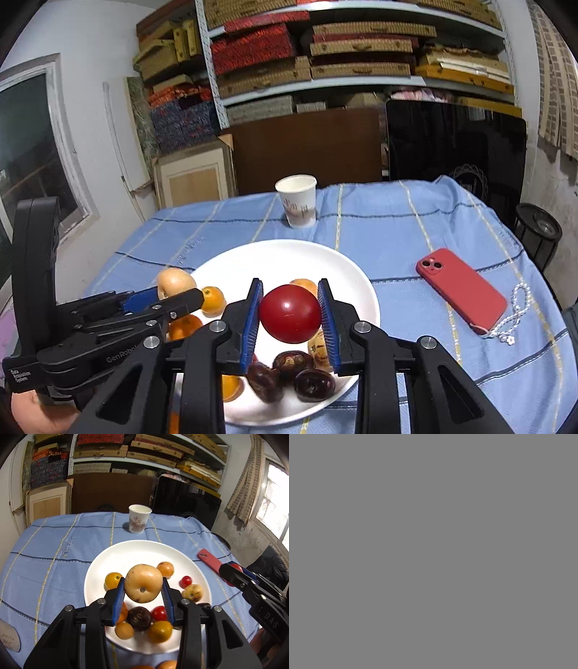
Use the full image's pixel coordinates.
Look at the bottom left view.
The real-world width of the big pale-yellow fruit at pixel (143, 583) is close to 4 centimetres.
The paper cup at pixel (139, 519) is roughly 6 centimetres across.
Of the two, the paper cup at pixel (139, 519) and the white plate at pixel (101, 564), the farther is the paper cup.
